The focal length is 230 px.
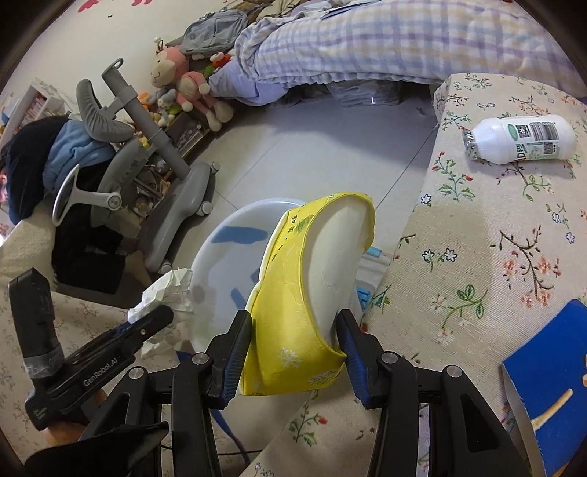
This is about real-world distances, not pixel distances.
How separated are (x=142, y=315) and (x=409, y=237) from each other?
23.1cm

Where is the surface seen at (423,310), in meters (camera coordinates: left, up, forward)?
(-0.075, -0.030, 0.115)

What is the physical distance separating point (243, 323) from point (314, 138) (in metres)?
0.83

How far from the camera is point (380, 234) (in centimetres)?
49.1

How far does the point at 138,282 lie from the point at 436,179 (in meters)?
1.08

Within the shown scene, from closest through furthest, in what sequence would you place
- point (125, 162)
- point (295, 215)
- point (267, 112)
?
point (295, 215) → point (125, 162) → point (267, 112)

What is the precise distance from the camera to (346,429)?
10.6 cm

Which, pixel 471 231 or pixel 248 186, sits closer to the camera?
pixel 471 231

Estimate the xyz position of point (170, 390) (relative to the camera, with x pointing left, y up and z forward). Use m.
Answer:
(0.044, -0.046, 0.060)

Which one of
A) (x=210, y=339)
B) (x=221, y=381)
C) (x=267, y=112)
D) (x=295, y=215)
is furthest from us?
(x=267, y=112)

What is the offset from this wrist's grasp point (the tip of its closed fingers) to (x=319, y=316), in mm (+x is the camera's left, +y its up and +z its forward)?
(-10, 10, -29)

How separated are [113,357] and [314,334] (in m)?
0.13

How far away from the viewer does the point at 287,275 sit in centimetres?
10.6

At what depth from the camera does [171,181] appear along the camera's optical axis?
1309 mm

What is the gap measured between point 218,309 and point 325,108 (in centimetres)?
94.4

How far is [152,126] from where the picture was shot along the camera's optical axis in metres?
0.71

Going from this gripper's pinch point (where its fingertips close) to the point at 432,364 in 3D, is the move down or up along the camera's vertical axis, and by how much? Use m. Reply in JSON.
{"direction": "down", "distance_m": 0.022}

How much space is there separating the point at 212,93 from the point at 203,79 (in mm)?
117

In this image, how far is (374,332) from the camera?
127 millimetres

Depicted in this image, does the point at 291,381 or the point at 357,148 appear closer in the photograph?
the point at 291,381

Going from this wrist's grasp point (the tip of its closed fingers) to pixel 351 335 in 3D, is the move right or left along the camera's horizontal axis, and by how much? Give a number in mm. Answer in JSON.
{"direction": "right", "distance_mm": 23}

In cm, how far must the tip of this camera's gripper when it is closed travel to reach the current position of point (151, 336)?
13.1

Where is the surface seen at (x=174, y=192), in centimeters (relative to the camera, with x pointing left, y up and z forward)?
(60.3, 33.3, 98.2)

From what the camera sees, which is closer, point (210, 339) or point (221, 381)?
point (221, 381)

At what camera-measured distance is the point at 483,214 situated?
111 millimetres

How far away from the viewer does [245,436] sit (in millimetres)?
433

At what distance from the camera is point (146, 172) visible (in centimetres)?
117.3
